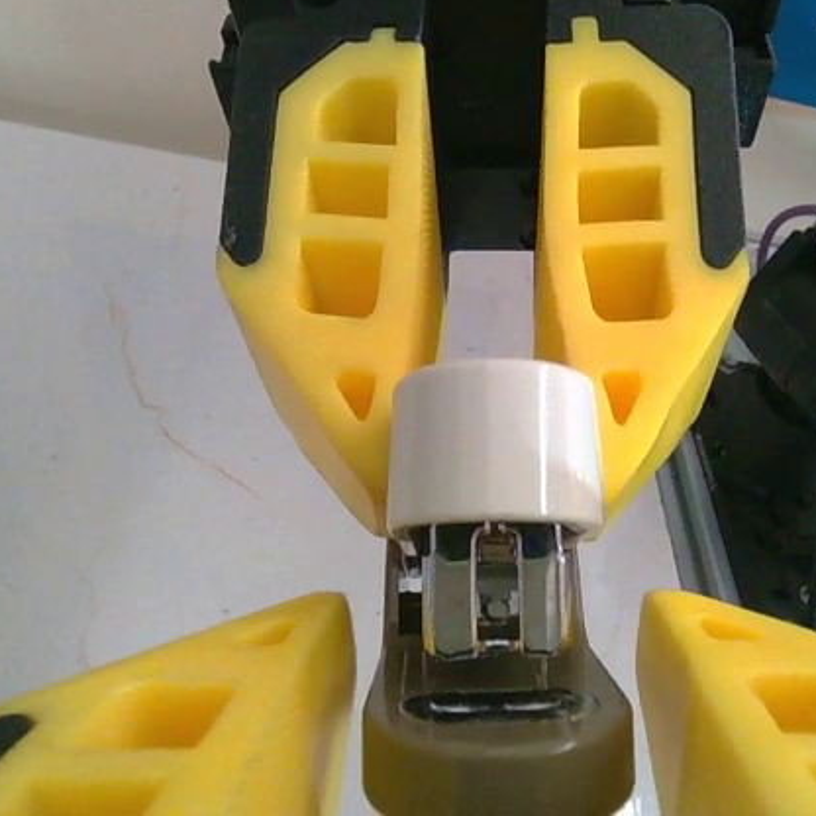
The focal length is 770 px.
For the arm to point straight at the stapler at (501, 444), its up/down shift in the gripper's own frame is 0.032m up.
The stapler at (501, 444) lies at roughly 0.072m from the camera.
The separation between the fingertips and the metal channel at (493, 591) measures 0.022m.
